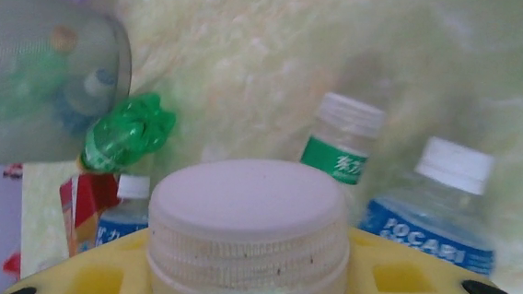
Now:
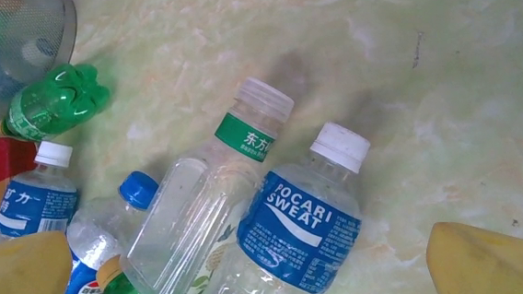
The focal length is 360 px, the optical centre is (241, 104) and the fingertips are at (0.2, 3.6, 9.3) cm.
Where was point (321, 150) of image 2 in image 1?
[434, 173]
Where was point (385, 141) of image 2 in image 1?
[504, 146]
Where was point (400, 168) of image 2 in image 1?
out of view
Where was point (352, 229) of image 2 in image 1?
[487, 265]
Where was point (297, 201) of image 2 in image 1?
[418, 241]
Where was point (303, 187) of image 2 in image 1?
[421, 223]
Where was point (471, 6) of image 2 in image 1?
out of view
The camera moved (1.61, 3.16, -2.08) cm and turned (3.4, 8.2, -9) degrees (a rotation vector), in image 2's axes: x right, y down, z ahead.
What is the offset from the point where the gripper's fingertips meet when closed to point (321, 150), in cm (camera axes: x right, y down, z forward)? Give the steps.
In image 1: (434, 173)
Lens distortion: small
Without the rotation = (434, 173) rotated by (-3.4, -8.2, 9) degrees = (361, 215)
Parallax in y = 215 - 150 = 65 px
Pixels from centre = 215 - 104 = 111 px
Depth = (focal length * move down - pixels from centre * move ahead) / parallax = (360 * 3.16 - 111 * (-2.08)) / 65 = (1137.6 - (-230.88)) / 65 = 1368.48 / 65 = 21.1 cm
Right of the camera = (x - centre x) * depth / focal length = (321 - 241) * 21.1 / 360 = 4.7 cm
Down from the camera = (y - centre y) * depth / focal length = (150 - 104) * 21.1 / 360 = 2.7 cm
From the fingertips = (right, down, depth) - fingertips = (4.7, 2.7, 21.1) - (0.2, 3.6, 9.3) = (4.5, -0.9, 11.8) cm
Would the fingertips close on that exact spot? no
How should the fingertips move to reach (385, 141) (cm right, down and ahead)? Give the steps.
In image 1: (504, 146)
Lens distortion: small
Without the rotation = (504, 146) rotated by (-3.4, -8.2, 9) degrees = (424, 197)
Parallax in y = 197 - 141 = 56 px
Pixels from centre = 197 - 104 = 93 px
Depth = (focal length * move down - pixels from centre * move ahead) / parallax = (360 * 3.16 - 93 * (-2.08)) / 56 = (1137.6 - (-193.44)) / 56 = 1331.04 / 56 = 23.8 cm
Right of the camera = (x - centre x) * depth / focal length = (385 - 241) * 23.8 / 360 = 9.5 cm
Down from the camera = (y - centre y) * depth / focal length = (141 - 104) * 23.8 / 360 = 2.4 cm
From the fingertips = (right, down, depth) - fingertips = (9.5, 2.4, 23.8) - (0.2, 3.6, 9.3) = (9.3, -1.2, 14.5) cm
Would the fingertips close on that exact spot? no
